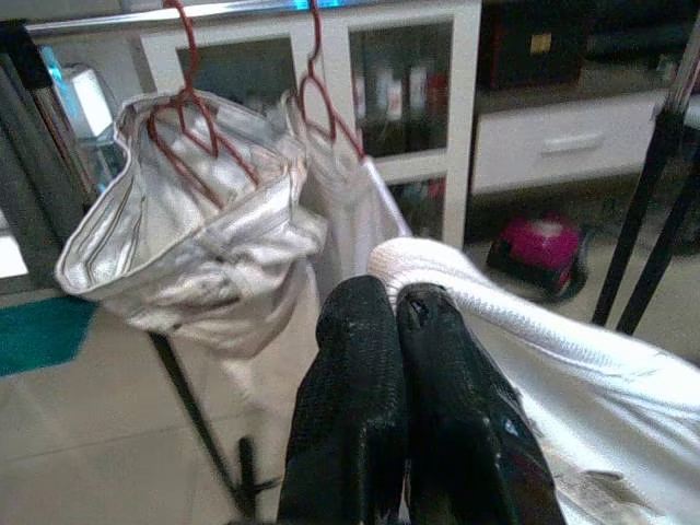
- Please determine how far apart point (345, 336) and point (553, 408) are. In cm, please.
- 7.4 cm
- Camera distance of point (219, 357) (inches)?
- 21.5 in
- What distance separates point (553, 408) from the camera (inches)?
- 4.5 in
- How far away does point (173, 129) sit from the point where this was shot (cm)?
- 53.1 cm
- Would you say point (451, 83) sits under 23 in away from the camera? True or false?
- false
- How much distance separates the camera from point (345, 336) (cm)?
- 7.0 cm
